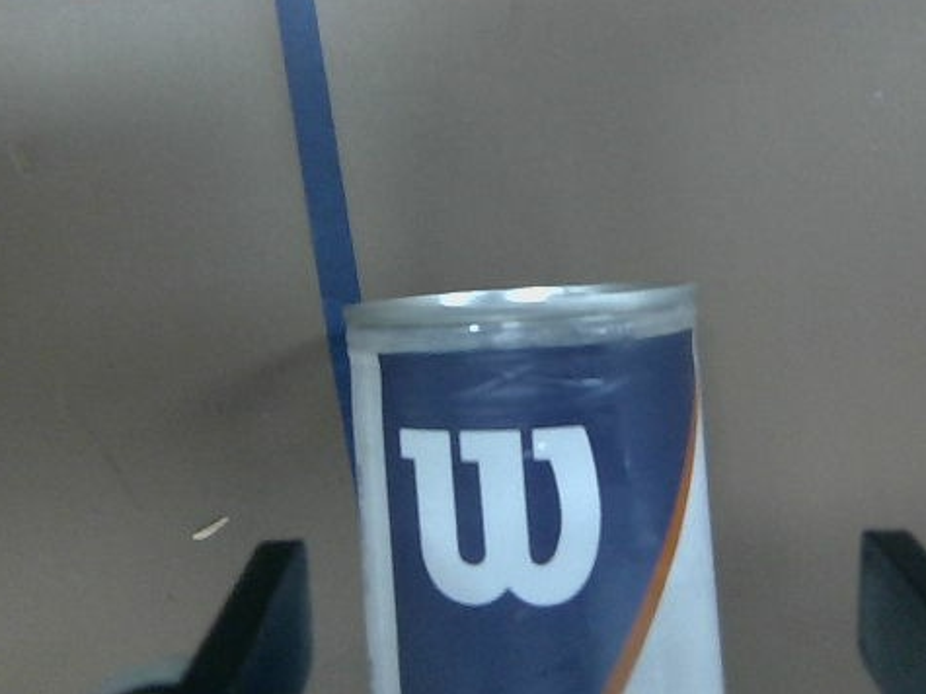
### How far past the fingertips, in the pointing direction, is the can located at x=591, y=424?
Approx. 4.9 cm

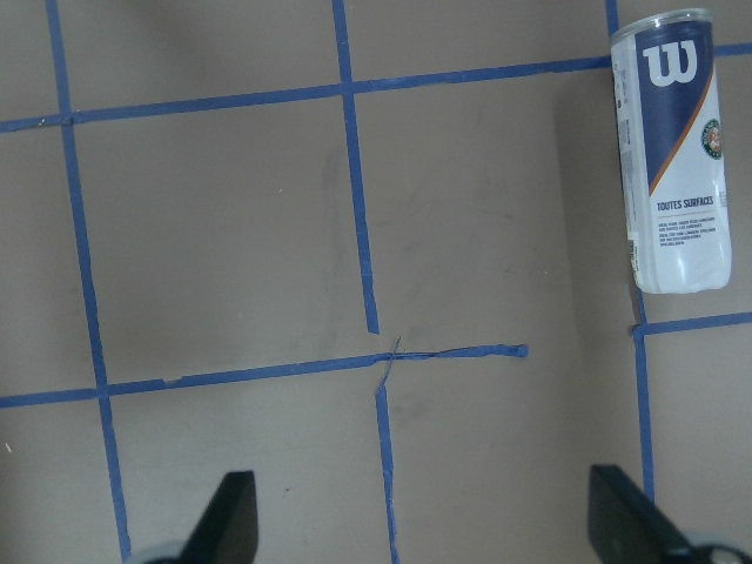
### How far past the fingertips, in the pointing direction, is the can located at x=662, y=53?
Approx. 27.6 cm

